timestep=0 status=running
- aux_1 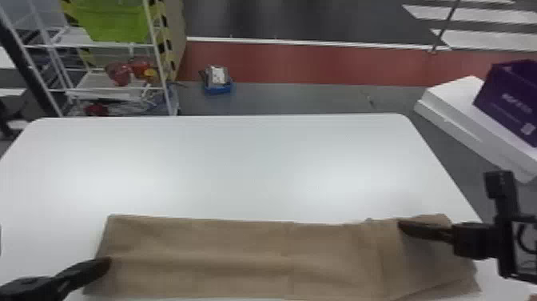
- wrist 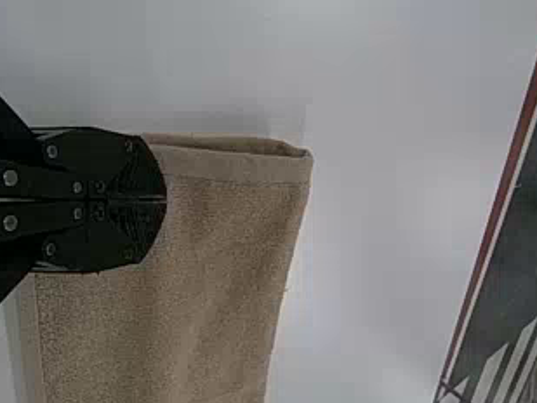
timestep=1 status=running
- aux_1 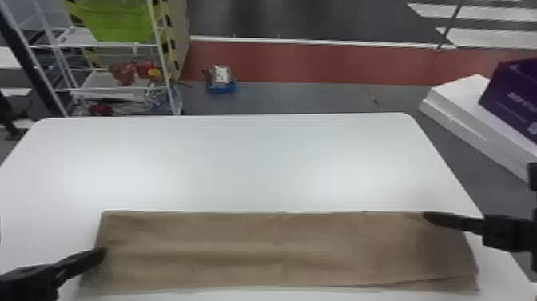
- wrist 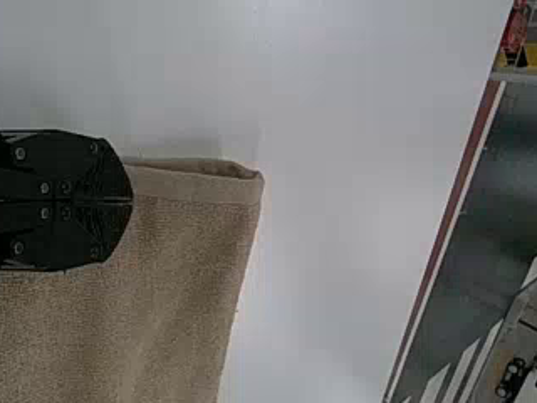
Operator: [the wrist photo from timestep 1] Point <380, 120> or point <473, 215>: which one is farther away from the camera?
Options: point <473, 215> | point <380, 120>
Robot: point <473, 215>
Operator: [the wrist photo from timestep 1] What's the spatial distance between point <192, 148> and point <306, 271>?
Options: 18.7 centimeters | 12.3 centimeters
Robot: 18.7 centimeters
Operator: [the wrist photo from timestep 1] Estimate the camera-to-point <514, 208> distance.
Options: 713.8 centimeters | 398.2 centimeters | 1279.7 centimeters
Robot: 398.2 centimeters
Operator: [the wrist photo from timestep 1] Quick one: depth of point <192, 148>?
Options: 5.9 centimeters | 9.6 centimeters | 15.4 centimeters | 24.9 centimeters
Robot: 24.9 centimeters
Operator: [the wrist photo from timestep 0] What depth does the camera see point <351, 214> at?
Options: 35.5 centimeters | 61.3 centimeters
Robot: 35.5 centimeters
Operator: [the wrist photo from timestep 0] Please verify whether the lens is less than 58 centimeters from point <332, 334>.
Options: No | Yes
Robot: Yes
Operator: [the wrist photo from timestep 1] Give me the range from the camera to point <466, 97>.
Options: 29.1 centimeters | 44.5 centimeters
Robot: 44.5 centimeters
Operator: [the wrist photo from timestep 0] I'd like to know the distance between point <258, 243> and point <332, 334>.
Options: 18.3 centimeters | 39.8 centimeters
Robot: 18.3 centimeters
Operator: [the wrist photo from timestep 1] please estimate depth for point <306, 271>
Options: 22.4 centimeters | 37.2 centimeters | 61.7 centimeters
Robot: 37.2 centimeters
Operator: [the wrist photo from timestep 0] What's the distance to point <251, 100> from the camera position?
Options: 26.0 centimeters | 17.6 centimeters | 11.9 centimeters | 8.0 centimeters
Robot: 26.0 centimeters
